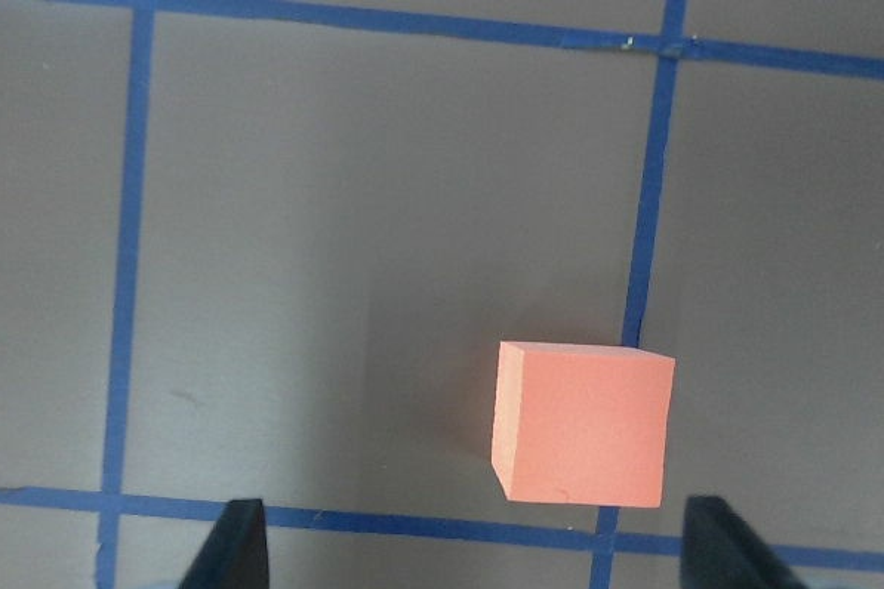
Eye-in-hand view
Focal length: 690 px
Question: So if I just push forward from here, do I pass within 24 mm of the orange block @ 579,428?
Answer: no

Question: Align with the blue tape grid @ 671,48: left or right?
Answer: right

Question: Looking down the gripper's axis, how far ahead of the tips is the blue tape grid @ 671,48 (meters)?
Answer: 0.198 m

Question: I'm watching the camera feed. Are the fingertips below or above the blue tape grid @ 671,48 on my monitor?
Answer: below

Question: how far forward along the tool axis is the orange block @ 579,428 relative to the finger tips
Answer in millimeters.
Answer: 118 mm

